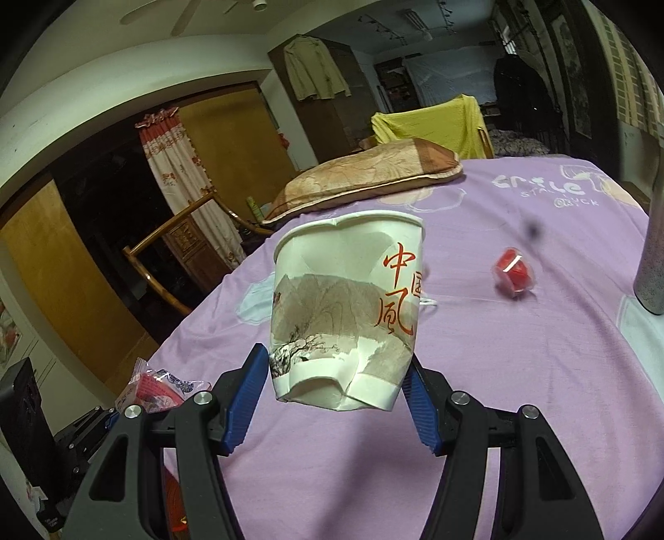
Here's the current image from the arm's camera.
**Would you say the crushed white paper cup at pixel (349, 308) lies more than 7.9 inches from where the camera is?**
No

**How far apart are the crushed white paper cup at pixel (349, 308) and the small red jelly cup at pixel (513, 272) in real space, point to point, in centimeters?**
Looks like 21.1 centimeters.

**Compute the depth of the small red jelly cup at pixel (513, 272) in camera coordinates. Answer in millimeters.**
I'd say 219 millimeters.

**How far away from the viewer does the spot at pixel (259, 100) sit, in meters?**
It's about 2.047 meters away.

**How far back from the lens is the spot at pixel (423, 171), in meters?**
Looks like 0.572 meters.

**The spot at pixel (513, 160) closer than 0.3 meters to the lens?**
No

